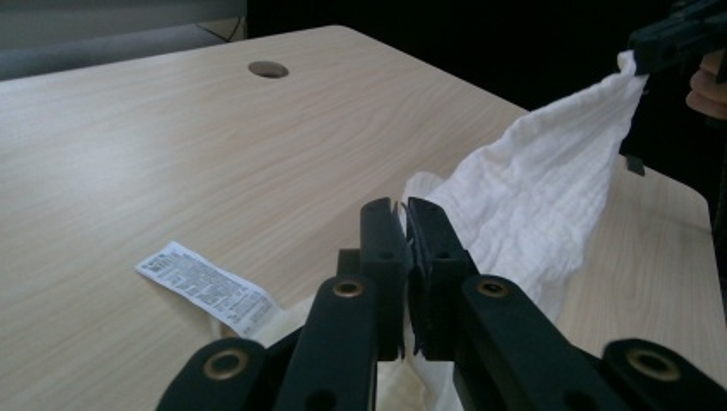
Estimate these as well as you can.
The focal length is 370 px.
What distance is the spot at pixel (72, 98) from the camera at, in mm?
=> 329 mm
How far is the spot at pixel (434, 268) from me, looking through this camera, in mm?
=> 78 mm
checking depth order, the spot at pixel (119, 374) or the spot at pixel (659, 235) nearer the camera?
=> the spot at pixel (119, 374)
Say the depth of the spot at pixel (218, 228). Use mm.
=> 260 mm
